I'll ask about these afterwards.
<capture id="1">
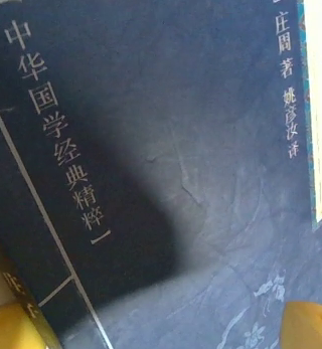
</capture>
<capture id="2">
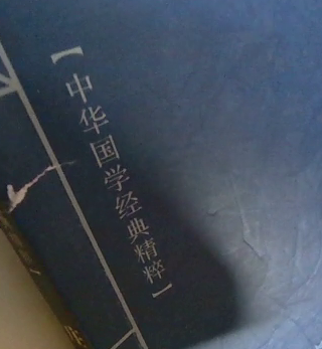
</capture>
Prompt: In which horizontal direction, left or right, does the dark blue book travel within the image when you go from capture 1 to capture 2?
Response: right

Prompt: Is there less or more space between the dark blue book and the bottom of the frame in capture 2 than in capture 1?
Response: less

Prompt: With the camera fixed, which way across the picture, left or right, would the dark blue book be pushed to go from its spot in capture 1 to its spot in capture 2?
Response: right

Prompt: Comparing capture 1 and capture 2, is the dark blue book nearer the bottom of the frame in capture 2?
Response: yes

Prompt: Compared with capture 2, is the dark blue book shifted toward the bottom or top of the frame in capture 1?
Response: top

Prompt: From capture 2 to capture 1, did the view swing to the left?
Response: no

